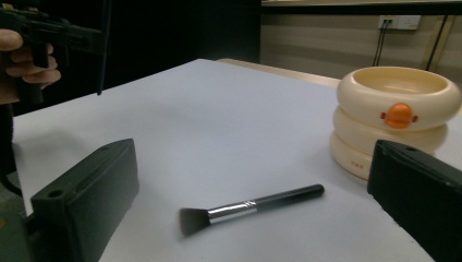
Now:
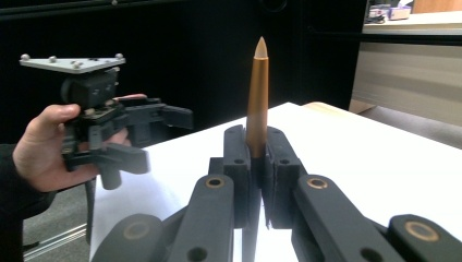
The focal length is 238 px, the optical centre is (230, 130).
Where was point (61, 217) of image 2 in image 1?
out of view
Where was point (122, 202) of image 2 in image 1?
[47, 143]
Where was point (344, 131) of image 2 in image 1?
[243, 72]
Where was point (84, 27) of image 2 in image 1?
out of view
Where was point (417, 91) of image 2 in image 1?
[309, 56]
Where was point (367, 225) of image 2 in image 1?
on the gripper
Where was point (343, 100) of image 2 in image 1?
hidden
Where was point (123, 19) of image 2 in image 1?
out of view
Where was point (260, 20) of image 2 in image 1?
out of view
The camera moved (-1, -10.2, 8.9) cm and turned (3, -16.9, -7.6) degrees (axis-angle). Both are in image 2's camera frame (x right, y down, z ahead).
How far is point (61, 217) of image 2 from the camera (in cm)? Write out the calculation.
Same point in image 1: out of view, so can't triangulate
Depth ≈ 141.6 cm
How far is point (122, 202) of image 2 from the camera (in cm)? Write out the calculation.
Same point in image 1: (47, 143)
Lens distortion: small
With the camera's turn undone = (47, 143) rotated by (-3, 16.9, 7.6) degrees = (139, 136)
Shift in y = 136 - 202 = -66 px
Pixels from centre = 136 - 130 = 6 px
Depth = (focal length × move down - pixels from centre × move ahead) / shift = (238 × (-10.2) - 6 × 8.9) / (-66) = (-2427.6 - 53.4) / (-66) = -2481 / (-66) = 37.6 cm
